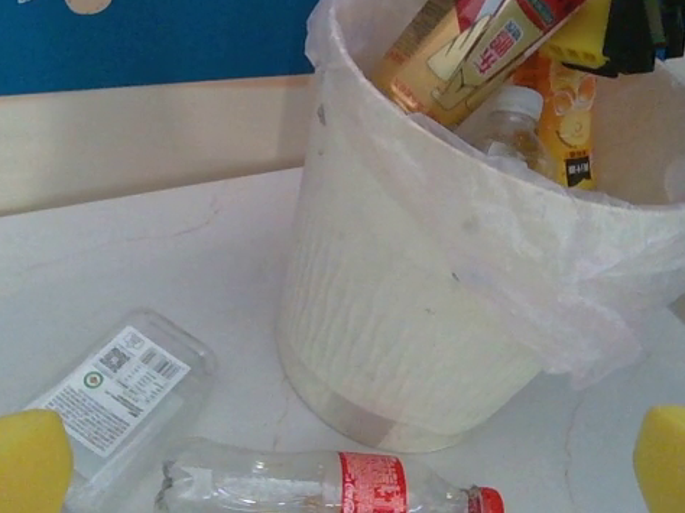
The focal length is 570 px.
The lateral shift required before the jaws line up with the red-and-yellow-label bottle at <486, 33> is 3.0 inches to the right.
The orange-label bottle at <571, 119> lies ahead of the gripper tips, along the gripper axis, by 13.5 inches.
Looking through the wrist camera, the vertical separation between the gripper's forward line and the red-label bottle at <349, 503> is 9.9 inches down.
The sideways correction needed to align the end effector with the orange-label bottle at <571, 119> is 6.5 inches to the right.
In this image, the bin at <429, 301> sits on the gripper's right.
The approach-axis offset between the TCP and the red-label bottle at <349, 503> is 7.3 inches.
